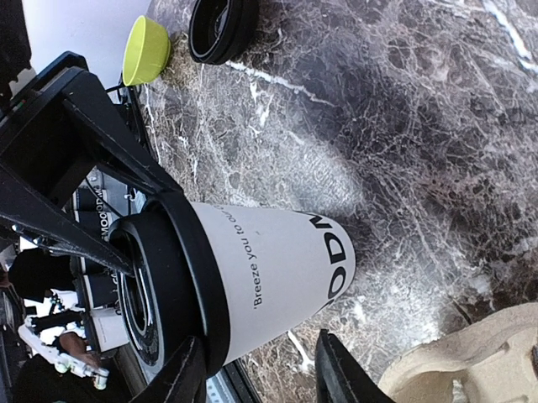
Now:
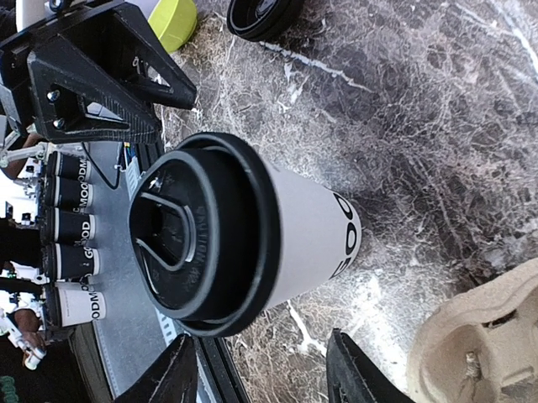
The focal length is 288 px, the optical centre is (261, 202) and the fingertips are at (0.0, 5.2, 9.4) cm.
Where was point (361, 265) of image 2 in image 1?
[344, 293]
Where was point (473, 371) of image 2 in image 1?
[463, 396]
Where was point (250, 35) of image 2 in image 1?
[210, 61]
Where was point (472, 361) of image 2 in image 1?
[461, 387]
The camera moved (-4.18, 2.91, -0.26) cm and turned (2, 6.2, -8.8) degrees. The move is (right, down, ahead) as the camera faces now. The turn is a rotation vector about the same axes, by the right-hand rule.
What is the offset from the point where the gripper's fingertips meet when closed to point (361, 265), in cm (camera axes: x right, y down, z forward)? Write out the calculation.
Same point in image 1: (344, 293)
Lens distortion: small
With the camera's turn undone = (344, 293) rotated by (-2, -6.2, 8.8) degrees = (297, 311)
Disparity in x = 297 - 361 = -64 px
Pixels from centre = 297 - 261 = 36 px
Depth = (focal length * move right - pixels from centre * move ahead) / disparity = (288 * (-4.18) - 36 * (-0.26)) / (-64) = (-1203.84 - (-9.36)) / (-64) = -1194.48 / (-64) = 18.7 cm
Right of the camera ~ 6.8 cm
Down from the camera ~ 4.4 cm
Offset = (right, down, depth) - fingertips = (6.8, 4.4, 18.7) - (0.0, 5.2, 9.4) = (6.8, -0.8, 9.3) cm
Would closing now pinch that exact spot? no
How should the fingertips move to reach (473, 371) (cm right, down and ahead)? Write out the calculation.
Same point in image 1: (463, 396)
Lens distortion: too large to triangulate
Depth by eye ~ 11.3 cm
Right of the camera ~ 12.1 cm
Down from the camera ~ 9.7 cm
Offset = (right, down, depth) - fingertips = (12.1, 9.7, 11.3) - (0.0, 5.2, 9.4) = (12.1, 4.5, 1.9) cm
Would closing now pinch that exact spot? no
